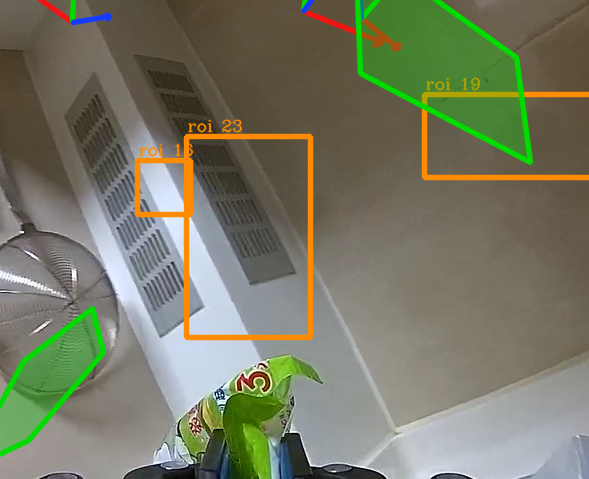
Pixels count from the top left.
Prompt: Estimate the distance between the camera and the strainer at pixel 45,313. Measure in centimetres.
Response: About 43 cm

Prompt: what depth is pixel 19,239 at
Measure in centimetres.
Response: About 45 cm

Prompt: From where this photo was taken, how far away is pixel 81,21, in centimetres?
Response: About 56 cm

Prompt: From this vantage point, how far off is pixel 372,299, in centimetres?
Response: About 55 cm

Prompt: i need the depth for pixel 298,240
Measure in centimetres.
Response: About 59 cm

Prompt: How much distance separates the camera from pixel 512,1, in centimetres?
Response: About 44 cm

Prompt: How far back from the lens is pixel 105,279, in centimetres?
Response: About 51 cm

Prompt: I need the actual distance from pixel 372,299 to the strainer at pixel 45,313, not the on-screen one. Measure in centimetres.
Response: About 33 cm

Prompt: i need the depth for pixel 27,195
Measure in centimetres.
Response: About 53 cm

